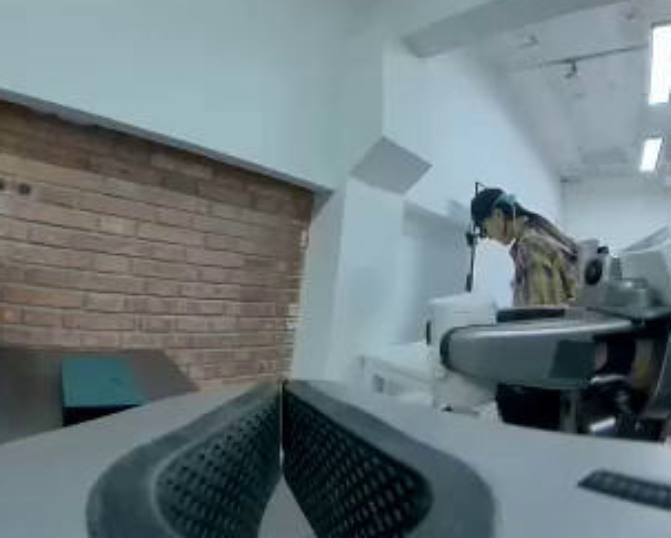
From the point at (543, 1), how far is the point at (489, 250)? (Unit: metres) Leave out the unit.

1.517

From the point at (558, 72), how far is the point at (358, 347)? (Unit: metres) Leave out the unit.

3.175

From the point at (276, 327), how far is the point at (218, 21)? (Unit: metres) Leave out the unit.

1.179

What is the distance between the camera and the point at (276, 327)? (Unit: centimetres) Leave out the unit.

136.7

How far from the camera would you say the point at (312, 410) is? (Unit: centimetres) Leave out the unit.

9.9

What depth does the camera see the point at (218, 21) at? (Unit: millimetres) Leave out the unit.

886

